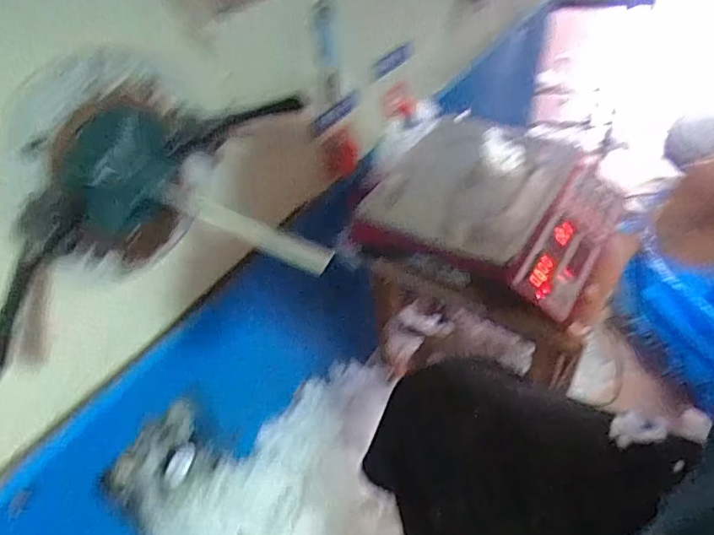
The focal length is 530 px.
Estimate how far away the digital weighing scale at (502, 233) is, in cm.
78.4
